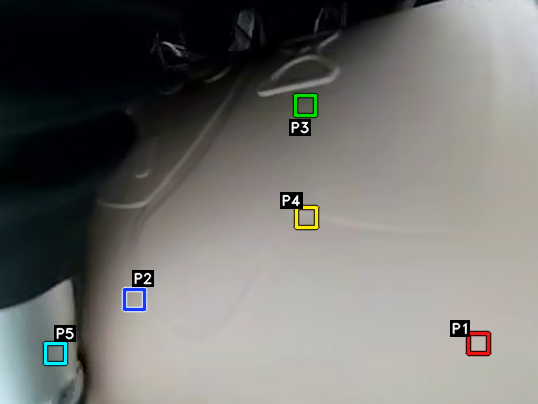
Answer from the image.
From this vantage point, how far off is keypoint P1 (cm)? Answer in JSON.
{"estimate_cm": 6.7}
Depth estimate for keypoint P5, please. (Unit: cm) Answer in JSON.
{"estimate_cm": 7.6}
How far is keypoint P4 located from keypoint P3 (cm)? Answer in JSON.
{"estimate_cm": 2.0}
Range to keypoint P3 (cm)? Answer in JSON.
{"estimate_cm": 7.4}
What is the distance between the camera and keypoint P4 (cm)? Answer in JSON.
{"estimate_cm": 7.1}
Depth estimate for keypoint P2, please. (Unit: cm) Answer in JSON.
{"estimate_cm": 7.9}
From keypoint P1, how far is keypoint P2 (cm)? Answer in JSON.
{"estimate_cm": 5.8}
